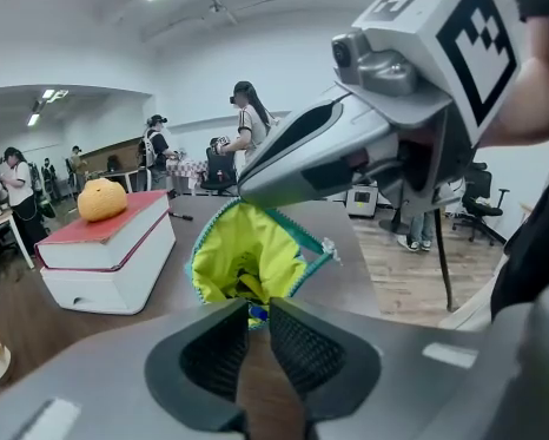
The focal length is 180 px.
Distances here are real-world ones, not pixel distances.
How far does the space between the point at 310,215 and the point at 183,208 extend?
1.704 ft

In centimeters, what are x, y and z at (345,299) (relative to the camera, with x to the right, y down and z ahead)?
(11.7, 12.9, 26.8)

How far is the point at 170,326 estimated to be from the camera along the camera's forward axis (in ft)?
0.211

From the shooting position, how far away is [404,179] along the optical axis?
0.108 metres

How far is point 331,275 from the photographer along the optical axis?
32.1cm

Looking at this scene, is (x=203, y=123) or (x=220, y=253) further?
(x=203, y=123)

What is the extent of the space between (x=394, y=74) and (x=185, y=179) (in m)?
3.373

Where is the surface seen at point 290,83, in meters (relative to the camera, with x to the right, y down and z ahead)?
(0.270, -2.055, 2.261)

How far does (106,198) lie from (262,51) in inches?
124.77

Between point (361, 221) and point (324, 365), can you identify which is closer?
point (324, 365)

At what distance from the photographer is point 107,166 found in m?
3.393

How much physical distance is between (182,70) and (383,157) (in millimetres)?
3833

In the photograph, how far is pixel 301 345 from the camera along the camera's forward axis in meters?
0.081

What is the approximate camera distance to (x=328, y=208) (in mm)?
654

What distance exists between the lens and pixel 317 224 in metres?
0.525

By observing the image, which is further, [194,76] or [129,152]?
[129,152]

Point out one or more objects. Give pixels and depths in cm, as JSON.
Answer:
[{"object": "pouch", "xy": [245, 256], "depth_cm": 14.9}, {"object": "fruit", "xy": [103, 201], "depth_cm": 23.2}, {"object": "book", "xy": [105, 232], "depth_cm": 18.4}]

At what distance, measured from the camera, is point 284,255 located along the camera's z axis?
0.473 feet
